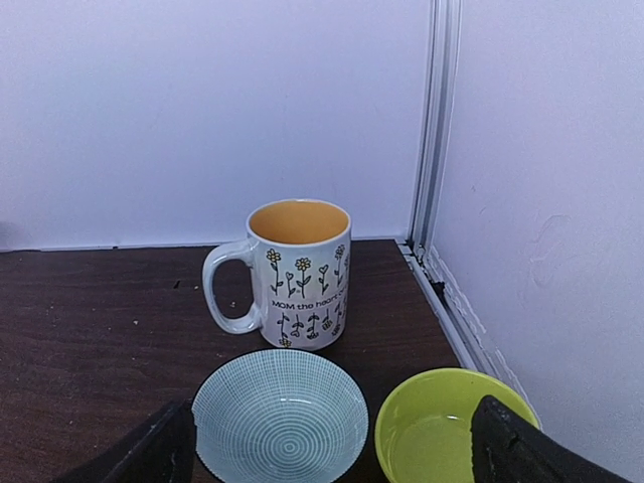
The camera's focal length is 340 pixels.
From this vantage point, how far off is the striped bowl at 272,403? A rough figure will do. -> I'd say 23 cm.
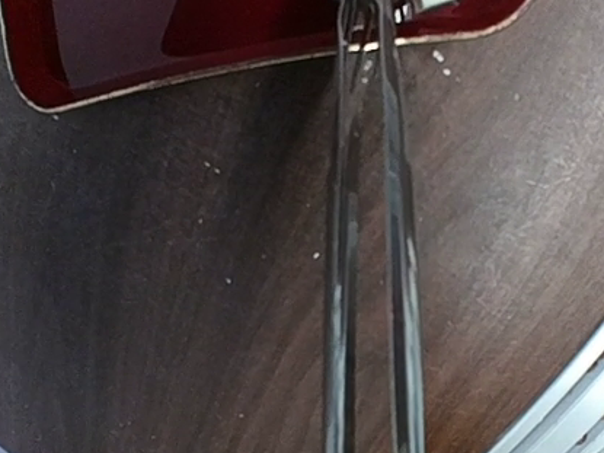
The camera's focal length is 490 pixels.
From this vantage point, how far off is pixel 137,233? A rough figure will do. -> I'd say 24 cm.
